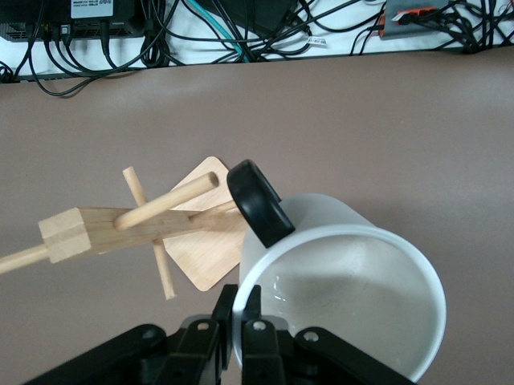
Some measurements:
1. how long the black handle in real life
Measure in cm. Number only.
4
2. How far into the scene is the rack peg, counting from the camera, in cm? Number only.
46
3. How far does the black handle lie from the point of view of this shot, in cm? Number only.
12
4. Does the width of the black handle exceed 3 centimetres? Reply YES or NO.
NO
